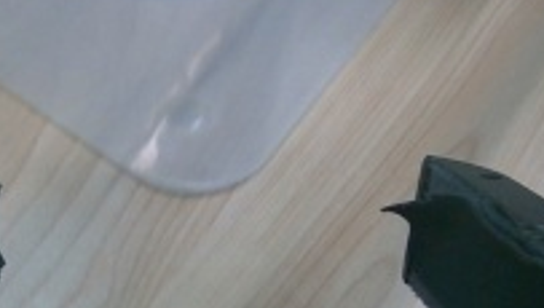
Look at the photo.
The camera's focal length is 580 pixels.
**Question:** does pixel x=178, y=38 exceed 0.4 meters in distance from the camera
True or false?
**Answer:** False.

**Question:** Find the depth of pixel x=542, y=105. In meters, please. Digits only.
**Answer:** 0.203

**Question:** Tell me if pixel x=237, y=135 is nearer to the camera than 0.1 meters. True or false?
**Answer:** False.

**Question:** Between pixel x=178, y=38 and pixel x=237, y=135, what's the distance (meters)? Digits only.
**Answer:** 0.044

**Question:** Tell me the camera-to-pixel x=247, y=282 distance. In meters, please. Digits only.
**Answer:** 0.165

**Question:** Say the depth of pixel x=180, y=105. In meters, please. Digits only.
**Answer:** 0.192

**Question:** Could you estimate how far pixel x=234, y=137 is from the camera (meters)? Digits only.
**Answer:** 0.188

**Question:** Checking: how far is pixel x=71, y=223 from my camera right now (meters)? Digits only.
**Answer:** 0.168

